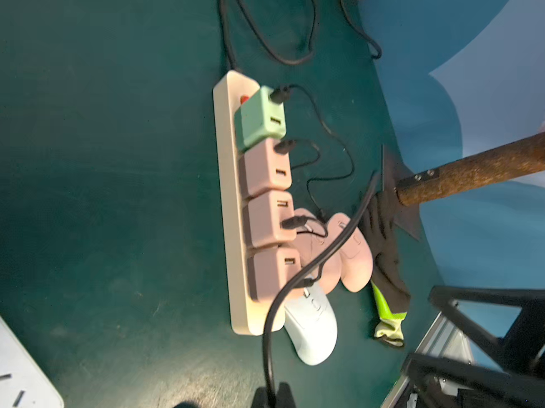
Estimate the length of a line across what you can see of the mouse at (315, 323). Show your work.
Physical span ≈ 5.3 cm
Endpoints: (289, 335), (334, 316)
Span in pixels = √((334 − 289)² + (335 − 316)²) = 49 px
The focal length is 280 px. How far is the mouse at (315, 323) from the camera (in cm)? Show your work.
Distance = focal length × physical span / span in pixels = 280 × 5.3 / 49 = 30.3 cm
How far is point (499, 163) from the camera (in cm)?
41.1
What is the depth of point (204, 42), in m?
0.299
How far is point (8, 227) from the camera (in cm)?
17.7
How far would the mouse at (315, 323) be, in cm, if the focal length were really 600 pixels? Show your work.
Distance = focal length × physical span / span in pixels = 600 × 5.3 / 49 = 64.9 cm
